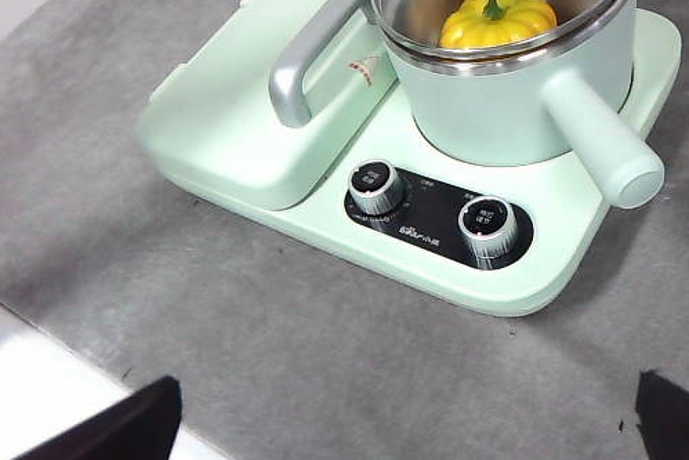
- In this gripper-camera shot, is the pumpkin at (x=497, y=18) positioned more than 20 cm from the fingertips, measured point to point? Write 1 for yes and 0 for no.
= 1
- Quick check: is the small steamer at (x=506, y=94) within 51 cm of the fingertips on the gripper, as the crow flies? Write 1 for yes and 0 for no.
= 1
